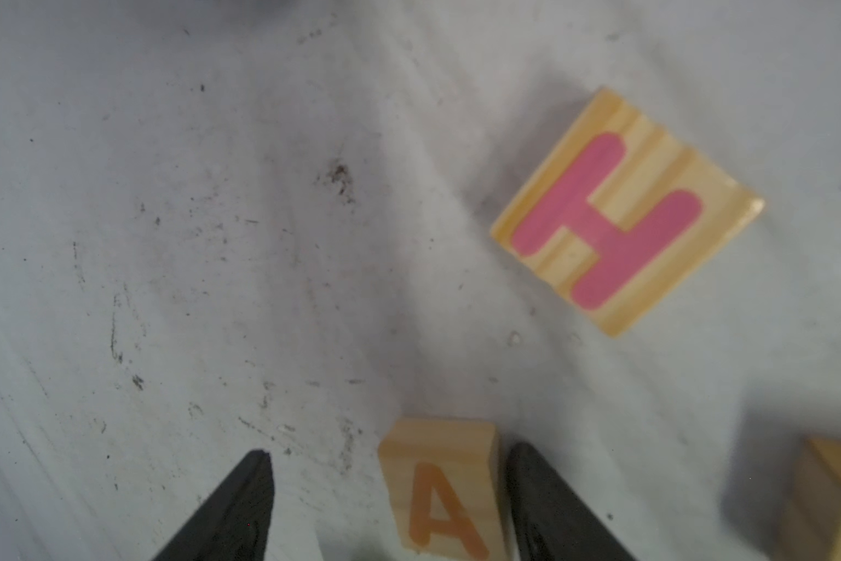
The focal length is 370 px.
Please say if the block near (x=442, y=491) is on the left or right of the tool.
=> right
